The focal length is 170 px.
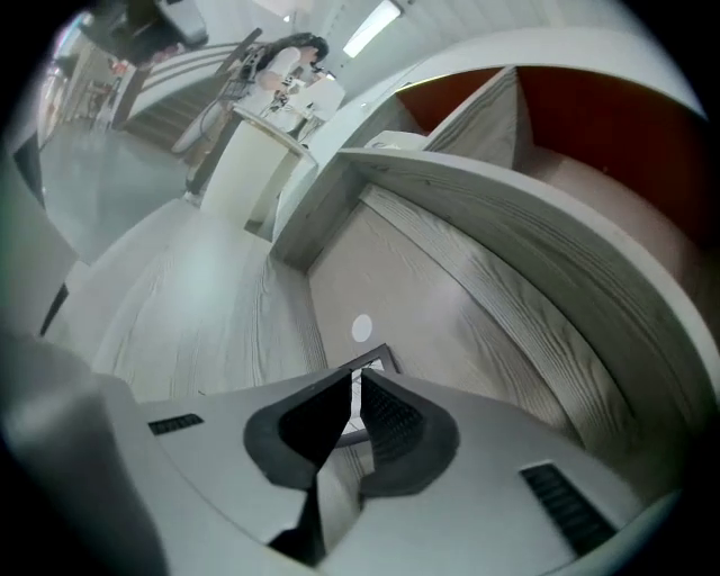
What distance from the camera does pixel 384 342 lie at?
0.255 meters

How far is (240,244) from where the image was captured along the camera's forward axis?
405mm

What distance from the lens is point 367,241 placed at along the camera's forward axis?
0.367m

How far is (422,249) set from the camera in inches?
9.92

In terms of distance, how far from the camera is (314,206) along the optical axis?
1.387 feet

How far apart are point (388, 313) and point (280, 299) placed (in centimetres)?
25.2

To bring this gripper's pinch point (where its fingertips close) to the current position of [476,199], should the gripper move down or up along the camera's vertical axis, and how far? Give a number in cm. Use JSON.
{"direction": "up", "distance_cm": 12.0}

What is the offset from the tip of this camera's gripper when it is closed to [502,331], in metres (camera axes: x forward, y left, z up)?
(0.039, -0.159, 0.004)

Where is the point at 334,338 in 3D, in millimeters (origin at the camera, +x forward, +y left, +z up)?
(344, 52, -111)

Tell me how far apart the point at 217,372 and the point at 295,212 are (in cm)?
39.4

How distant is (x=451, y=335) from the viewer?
186mm

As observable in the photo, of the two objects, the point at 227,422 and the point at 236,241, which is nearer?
the point at 227,422

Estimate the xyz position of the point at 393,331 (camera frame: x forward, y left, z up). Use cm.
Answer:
(25.0, -5.1, -7.1)

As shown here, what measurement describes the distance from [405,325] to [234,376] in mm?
258

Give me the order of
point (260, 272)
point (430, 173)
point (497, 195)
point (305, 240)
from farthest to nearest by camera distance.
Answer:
point (305, 240), point (260, 272), point (430, 173), point (497, 195)

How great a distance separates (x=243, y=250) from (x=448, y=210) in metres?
0.469

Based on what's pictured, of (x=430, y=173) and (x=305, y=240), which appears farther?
(x=305, y=240)

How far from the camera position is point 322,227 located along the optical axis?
470mm

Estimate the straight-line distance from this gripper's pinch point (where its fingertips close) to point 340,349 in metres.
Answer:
0.228

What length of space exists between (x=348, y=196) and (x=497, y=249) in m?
0.396

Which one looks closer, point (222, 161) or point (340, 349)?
point (340, 349)

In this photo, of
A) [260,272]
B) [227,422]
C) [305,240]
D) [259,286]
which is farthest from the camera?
[305,240]

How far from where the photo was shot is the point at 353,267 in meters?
0.373

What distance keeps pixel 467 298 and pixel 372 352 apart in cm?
15.7

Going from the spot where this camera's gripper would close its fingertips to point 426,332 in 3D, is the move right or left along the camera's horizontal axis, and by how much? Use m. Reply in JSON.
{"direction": "right", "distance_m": 0.096}

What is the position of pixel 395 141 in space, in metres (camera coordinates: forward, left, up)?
(0.228, -0.060, 0.238)

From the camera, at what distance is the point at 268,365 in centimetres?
24.2
